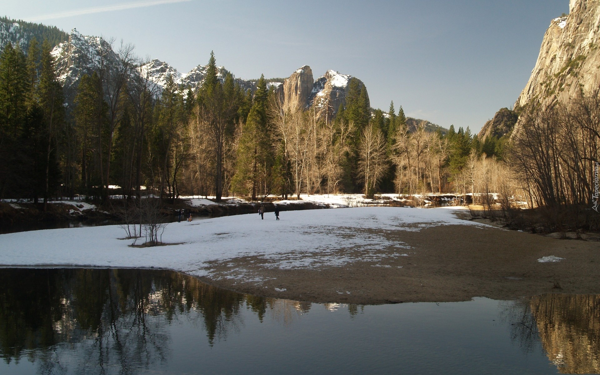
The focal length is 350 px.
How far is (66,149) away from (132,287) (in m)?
46.5

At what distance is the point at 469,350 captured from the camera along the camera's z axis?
22.6 feet

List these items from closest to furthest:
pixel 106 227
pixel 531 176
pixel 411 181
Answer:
pixel 106 227
pixel 531 176
pixel 411 181

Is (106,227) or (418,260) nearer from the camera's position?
(418,260)

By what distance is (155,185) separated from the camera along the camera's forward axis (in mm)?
52125

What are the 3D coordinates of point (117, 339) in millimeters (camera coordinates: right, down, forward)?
(-3853, 3195, 7469)

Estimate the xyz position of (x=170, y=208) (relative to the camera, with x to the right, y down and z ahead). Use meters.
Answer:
(-14.70, 2.36, 40.34)

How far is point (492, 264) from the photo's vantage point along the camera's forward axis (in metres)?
14.1

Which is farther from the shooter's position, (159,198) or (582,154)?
(159,198)

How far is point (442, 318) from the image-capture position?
863cm

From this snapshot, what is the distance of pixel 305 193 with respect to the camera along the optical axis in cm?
5922

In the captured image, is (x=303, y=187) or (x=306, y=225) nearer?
(x=306, y=225)

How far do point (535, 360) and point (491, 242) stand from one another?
13.2 metres

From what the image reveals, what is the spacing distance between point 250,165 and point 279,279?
38.8m

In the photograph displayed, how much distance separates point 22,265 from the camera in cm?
1470

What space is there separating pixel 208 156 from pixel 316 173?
1756 centimetres

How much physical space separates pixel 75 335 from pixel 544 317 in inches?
425

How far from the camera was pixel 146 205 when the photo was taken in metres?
19.3

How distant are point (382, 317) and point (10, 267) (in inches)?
589

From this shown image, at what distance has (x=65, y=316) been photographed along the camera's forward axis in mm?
8898

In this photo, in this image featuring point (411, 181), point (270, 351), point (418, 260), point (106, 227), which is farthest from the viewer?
point (411, 181)

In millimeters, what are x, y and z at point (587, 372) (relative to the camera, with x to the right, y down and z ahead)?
(4780, 3079, 5887)

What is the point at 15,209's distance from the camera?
31.7m
